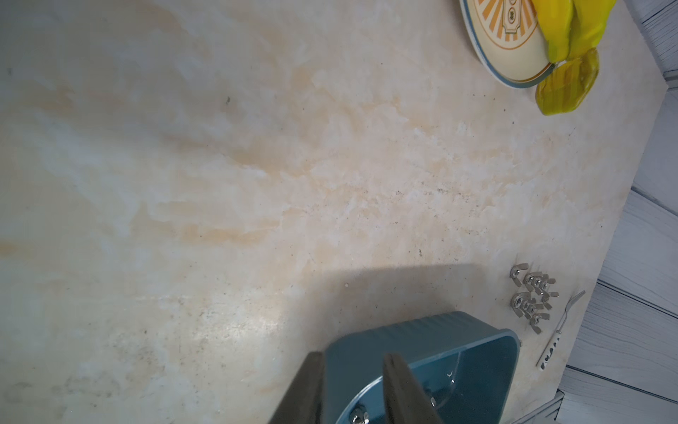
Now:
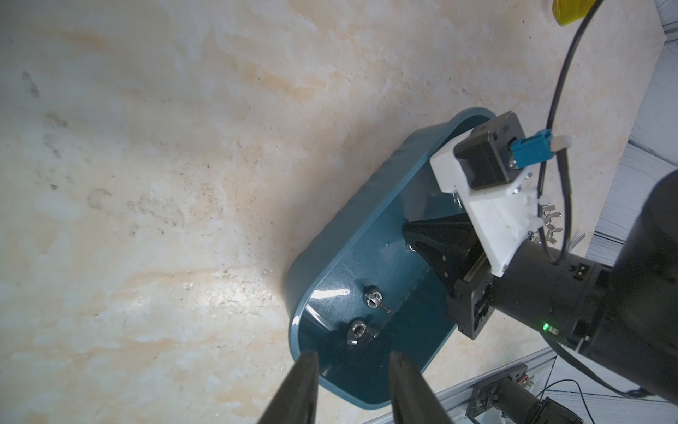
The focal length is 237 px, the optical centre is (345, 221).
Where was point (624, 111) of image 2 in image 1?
[624, 165]
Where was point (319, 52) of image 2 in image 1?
[269, 194]
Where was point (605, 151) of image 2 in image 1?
[604, 206]
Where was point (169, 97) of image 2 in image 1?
[96, 278]
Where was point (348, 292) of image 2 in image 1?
hidden
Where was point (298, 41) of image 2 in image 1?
[245, 189]
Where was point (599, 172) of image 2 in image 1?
[598, 227]
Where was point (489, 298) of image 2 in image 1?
moved
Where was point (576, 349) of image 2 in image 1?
moved
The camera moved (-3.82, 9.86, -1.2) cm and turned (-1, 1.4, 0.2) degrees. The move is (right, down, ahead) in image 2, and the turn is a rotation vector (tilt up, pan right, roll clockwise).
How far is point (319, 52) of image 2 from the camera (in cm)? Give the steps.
Same point in image 1: (269, 194)
Lens distortion: small, but non-square pixels can throw off triangulation
Depth ≈ 17.9 cm
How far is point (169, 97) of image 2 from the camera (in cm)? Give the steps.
Same point in image 1: (96, 278)
Lens distortion: small, but non-square pixels can throw off triangulation
Depth ≈ 14.4 cm
